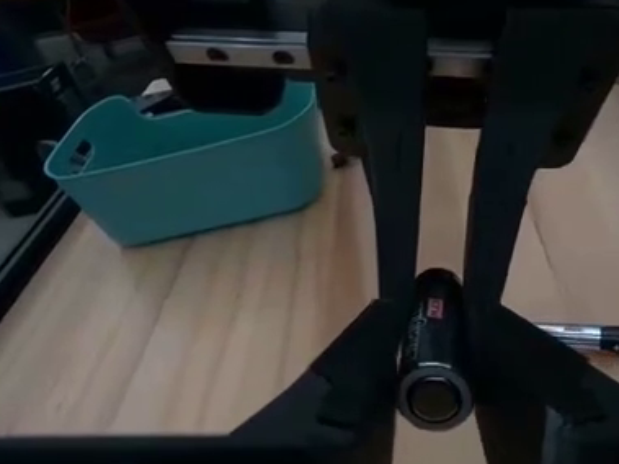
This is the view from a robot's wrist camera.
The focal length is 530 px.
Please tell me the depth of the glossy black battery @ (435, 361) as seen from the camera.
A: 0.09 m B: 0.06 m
A
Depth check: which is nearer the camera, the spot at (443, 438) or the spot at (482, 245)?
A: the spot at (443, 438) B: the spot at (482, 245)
B
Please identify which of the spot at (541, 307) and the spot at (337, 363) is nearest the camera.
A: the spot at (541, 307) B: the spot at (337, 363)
B
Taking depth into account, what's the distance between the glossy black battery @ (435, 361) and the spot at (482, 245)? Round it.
0.04 m
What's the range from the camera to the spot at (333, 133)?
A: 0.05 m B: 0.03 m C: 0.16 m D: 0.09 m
C
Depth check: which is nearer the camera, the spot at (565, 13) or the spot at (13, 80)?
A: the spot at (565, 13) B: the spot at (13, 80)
A
